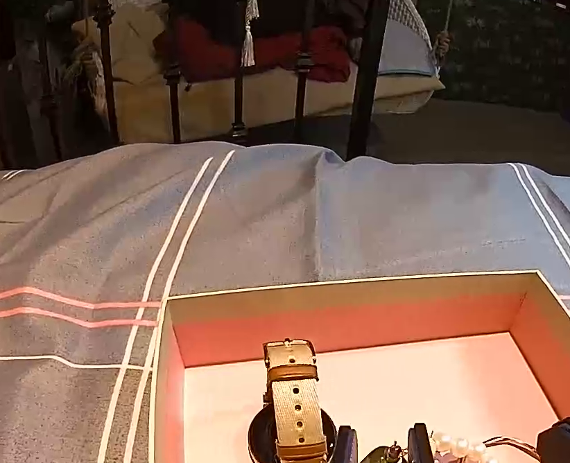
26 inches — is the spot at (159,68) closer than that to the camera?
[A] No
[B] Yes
A
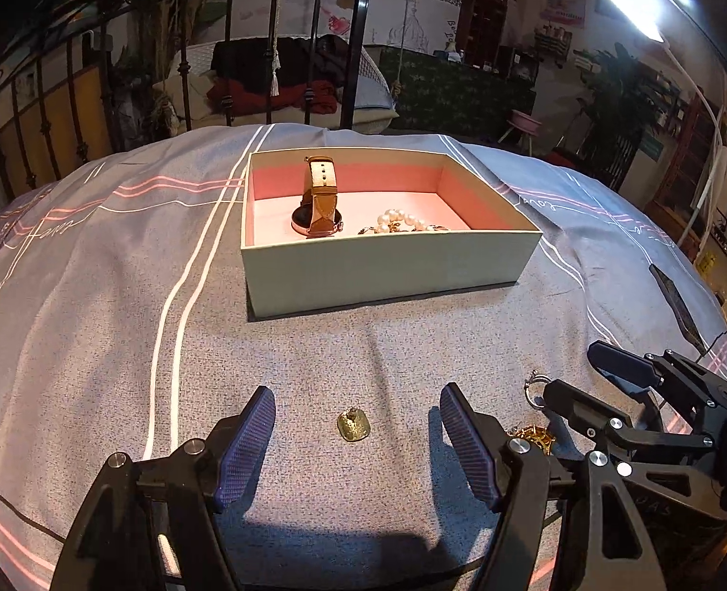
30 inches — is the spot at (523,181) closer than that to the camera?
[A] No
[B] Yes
B
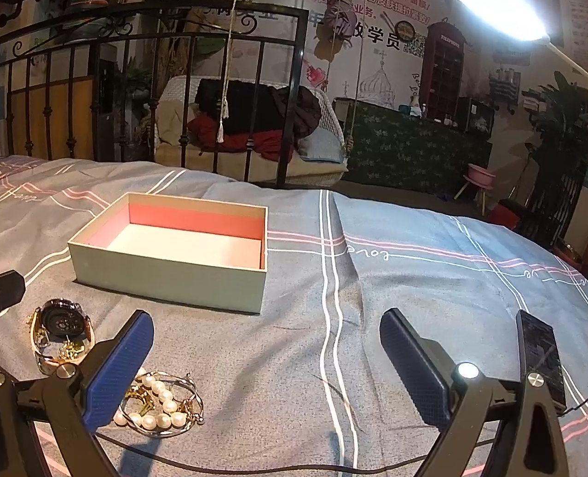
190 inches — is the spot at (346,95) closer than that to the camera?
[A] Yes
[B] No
A
